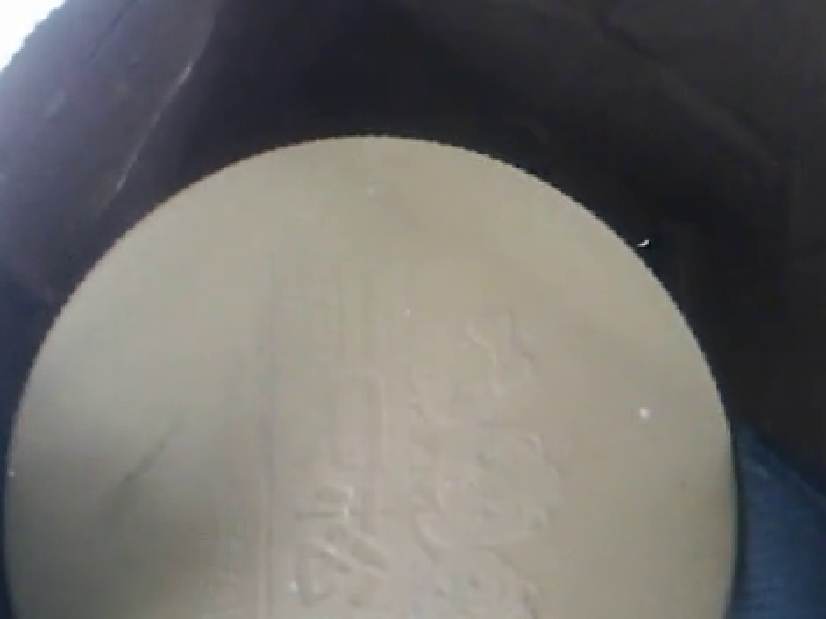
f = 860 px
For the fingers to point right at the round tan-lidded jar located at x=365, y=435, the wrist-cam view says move up.
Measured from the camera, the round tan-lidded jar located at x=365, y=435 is 4.3 inches away.
